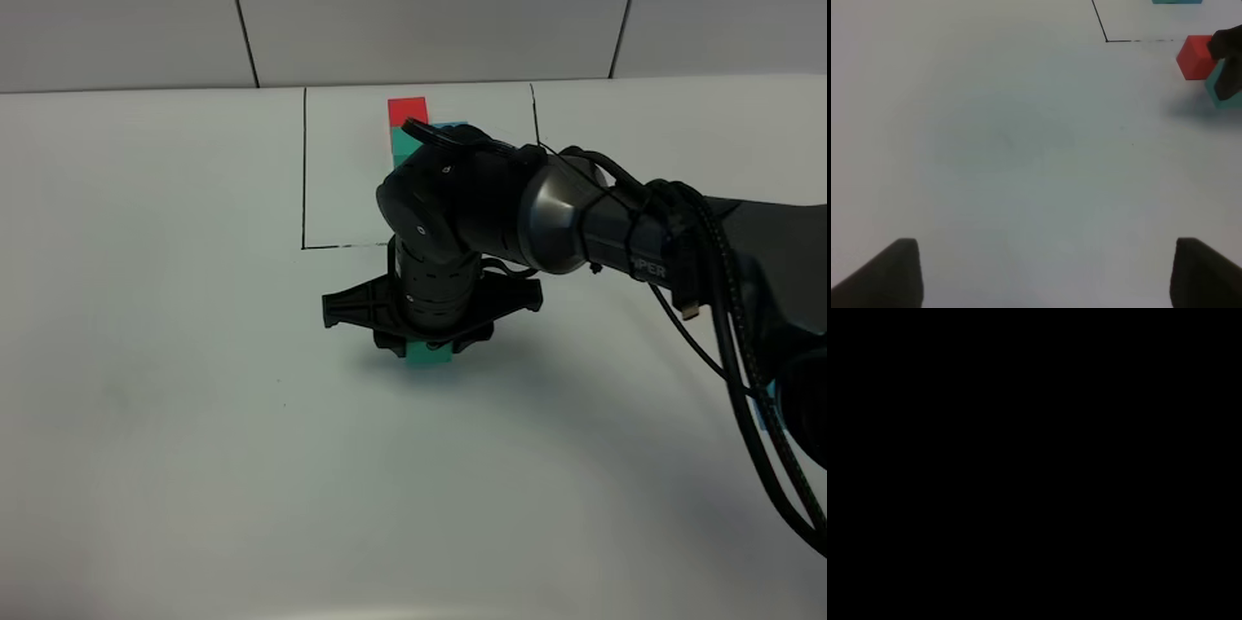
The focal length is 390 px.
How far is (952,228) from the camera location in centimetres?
36.2

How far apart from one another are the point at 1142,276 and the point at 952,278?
0.551ft

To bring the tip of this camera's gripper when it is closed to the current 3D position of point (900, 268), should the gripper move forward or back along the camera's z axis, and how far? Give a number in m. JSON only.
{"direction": "back", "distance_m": 0.020}

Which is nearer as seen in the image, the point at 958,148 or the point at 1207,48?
the point at 958,148

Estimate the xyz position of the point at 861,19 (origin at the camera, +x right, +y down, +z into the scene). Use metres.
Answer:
(-0.232, -0.178, 0.511)

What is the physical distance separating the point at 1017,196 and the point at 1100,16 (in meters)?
0.32

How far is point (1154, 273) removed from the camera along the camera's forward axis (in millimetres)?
355

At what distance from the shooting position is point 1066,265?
13.83 inches

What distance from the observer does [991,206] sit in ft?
1.24

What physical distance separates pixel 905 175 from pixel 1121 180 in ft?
0.72

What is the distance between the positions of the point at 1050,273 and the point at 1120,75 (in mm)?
276

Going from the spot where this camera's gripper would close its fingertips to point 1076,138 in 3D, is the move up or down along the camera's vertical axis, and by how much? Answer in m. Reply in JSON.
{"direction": "up", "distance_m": 0.051}

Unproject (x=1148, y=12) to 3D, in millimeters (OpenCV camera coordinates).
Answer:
(161, -214, 583)

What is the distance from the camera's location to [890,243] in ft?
1.14

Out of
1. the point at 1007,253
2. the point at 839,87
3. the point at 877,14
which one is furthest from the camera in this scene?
the point at 877,14

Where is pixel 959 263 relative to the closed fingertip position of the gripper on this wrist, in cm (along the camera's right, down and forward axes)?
(-7.4, 6.4, 21.9)

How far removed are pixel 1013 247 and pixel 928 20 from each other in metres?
0.34

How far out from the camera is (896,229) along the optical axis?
0.36 metres

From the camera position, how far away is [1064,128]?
0.44 m

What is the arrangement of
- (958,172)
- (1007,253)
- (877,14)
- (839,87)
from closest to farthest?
(1007,253) → (958,172) → (839,87) → (877,14)

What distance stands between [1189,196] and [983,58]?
0.962 ft

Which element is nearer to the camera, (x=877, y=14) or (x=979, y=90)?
(x=979, y=90)

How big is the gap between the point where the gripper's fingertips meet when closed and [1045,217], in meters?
0.26

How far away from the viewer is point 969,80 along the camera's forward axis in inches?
18.52

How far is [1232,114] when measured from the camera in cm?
48.2

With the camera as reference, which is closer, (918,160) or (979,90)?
(918,160)

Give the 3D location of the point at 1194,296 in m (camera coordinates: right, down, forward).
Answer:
(0.042, 0.038, 0.108)
